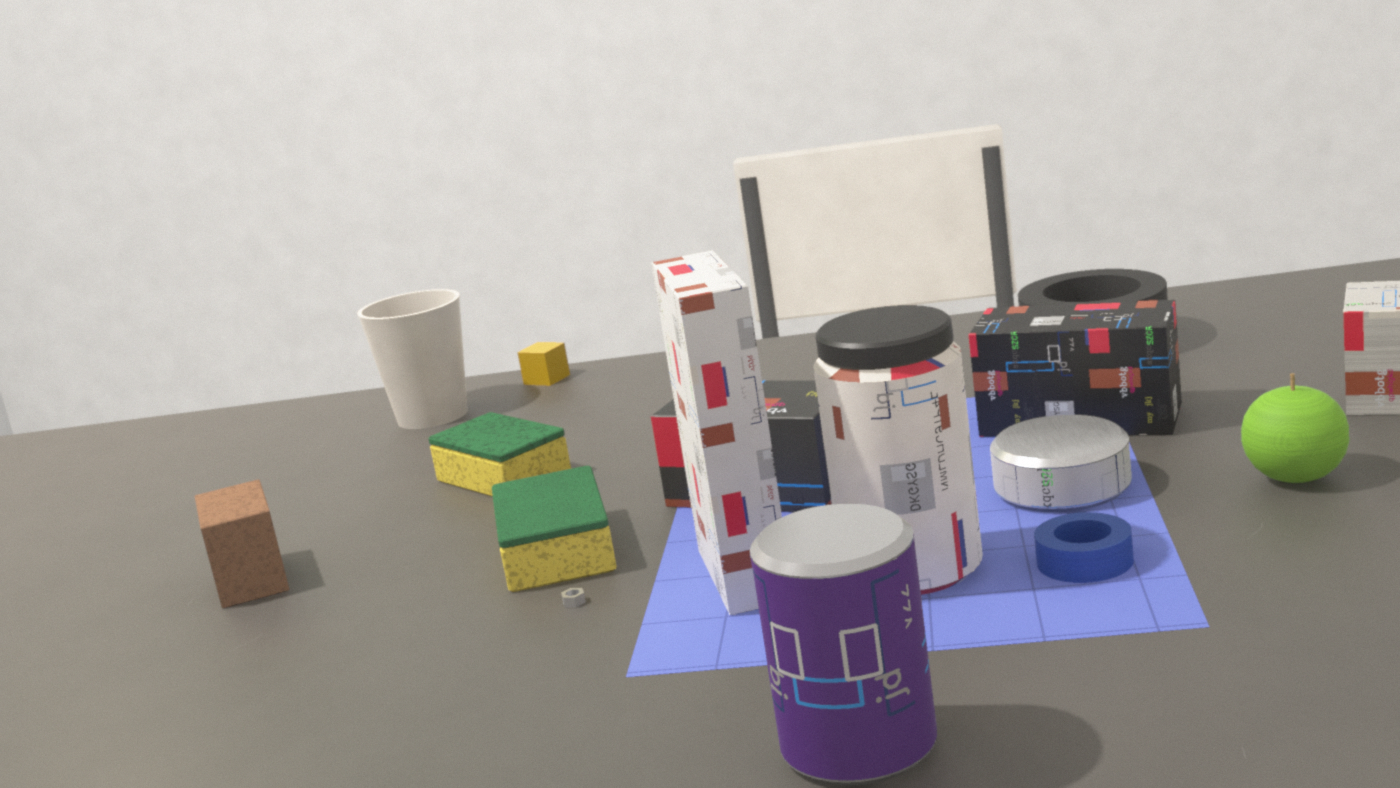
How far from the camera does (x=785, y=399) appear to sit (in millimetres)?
1043

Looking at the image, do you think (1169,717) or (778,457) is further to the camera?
(778,457)

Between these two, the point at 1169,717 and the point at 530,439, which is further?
the point at 530,439

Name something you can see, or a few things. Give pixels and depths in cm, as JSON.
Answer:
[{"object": "nut", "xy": [573, 597], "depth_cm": 94.1}]

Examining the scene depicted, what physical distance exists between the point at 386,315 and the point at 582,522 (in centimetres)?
45.4

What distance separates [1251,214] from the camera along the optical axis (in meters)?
3.54

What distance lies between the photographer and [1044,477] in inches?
37.77

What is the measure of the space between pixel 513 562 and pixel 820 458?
20.5 cm

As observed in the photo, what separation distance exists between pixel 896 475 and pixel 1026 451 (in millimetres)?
149

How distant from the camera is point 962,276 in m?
2.52

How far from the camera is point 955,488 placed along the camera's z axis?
2.865 feet

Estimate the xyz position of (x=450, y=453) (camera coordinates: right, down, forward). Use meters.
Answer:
(-0.184, 0.044, 1.166)

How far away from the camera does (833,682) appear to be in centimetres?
69.7

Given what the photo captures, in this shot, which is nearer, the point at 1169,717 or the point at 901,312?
the point at 1169,717

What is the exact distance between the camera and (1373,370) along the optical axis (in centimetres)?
102.9

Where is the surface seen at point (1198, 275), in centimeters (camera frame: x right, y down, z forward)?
(113.3, -26.9, 360.3)

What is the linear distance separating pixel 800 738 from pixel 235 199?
11.095 feet

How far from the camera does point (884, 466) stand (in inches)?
33.88
